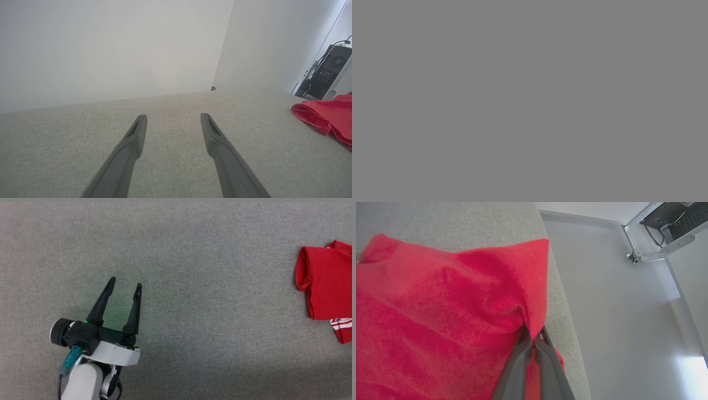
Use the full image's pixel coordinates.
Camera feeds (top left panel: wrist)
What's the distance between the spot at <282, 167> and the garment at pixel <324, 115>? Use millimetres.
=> approximately 199 mm
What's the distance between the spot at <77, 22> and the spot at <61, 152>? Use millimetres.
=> approximately 362 mm
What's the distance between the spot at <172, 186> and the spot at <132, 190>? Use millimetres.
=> approximately 41 mm
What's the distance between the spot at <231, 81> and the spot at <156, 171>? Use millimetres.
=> approximately 710 mm
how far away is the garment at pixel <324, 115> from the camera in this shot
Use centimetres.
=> approximately 26.8 cm
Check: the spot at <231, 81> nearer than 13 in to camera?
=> no
